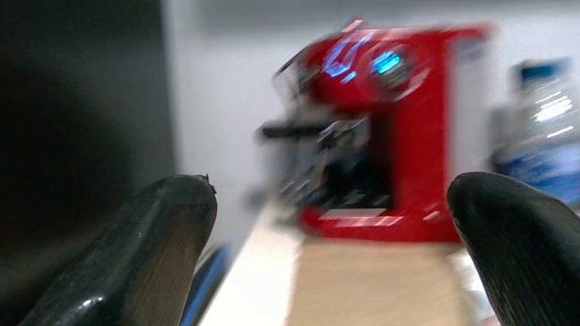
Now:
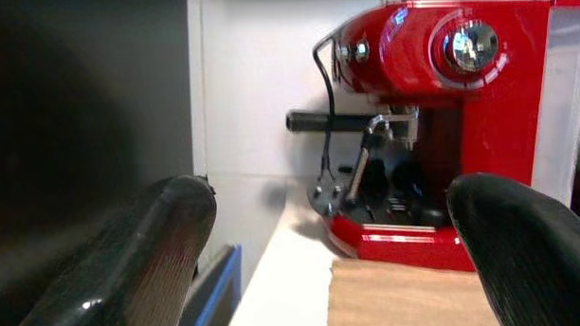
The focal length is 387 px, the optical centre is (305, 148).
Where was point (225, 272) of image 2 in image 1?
[212, 268]
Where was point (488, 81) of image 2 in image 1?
[409, 94]
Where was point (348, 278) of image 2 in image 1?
[310, 254]
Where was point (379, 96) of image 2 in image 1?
[330, 108]
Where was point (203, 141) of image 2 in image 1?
[188, 154]
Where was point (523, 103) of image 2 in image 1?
[439, 109]
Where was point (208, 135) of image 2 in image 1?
[192, 148]
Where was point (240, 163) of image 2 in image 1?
[222, 171]
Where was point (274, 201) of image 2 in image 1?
[254, 203]
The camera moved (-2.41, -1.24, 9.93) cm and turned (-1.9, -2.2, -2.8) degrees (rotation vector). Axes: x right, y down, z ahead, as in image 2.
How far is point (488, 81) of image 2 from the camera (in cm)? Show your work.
In image 1: (409, 94)
Lens distortion: small
Corrected for the turn = (409, 94) rotated by (1.9, 2.2, 2.8) degrees = (429, 86)
Parallax in x = 429 - 488 = -59 px
Pixels from centre = 429 - 305 = 124 px
Depth = (focal length * move right - pixels from centre * move ahead) / parallax = (387 * (-2.41) - 124 * 9.93) / (-59) = (-932.67 - 1231.32) / (-59) = -2163.99 / (-59) = 36.7 cm
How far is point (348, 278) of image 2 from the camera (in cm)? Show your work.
In image 1: (310, 254)
Lens distortion: small
Corrected for the turn = (310, 254) rotated by (1.9, 2.2, 2.8) degrees = (320, 241)
Parallax in y = 241 - 278 = -37 px
Pixels from centre = 241 - 148 = 93 px
Depth = (focal length * move down - pixels from centre * move ahead) / parallax = (387 * (-1.24) - 93 * 9.93) / (-37) = (-479.88 - 923.49) / (-37) = -1403.37 / (-37) = 37.9 cm
